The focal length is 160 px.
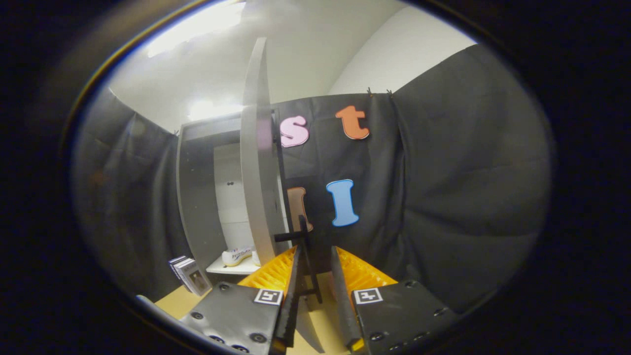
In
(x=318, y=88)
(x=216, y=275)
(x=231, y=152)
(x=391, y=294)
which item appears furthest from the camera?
(x=318, y=88)

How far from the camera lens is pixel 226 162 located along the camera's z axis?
72.2 cm

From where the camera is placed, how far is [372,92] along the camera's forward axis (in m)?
1.055

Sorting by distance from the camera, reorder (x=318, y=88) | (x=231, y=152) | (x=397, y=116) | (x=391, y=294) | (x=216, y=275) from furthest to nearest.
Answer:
(x=318, y=88) → (x=397, y=116) → (x=231, y=152) → (x=216, y=275) → (x=391, y=294)

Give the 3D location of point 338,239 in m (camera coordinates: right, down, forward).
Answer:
(0.123, 0.417, 0.988)

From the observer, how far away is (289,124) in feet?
3.247

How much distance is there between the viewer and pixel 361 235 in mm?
978

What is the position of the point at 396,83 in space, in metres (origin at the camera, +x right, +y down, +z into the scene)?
(0.584, -0.876, 0.885)

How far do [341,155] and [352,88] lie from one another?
4.258ft

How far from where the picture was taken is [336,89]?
2089 mm

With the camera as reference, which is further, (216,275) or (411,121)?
(411,121)

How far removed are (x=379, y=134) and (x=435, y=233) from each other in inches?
30.65

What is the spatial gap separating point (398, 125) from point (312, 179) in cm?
72.3

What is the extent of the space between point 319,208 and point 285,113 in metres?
0.771

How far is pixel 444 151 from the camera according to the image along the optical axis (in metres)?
0.621

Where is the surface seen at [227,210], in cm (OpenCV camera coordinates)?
(-44.9, 15.1, 69.4)

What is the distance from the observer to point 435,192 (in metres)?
0.705

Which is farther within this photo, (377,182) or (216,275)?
(377,182)

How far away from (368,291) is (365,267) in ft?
0.121

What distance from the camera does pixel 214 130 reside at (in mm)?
466

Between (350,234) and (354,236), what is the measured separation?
0.034m

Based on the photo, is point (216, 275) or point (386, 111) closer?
point (216, 275)

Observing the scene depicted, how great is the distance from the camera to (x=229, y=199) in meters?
0.704
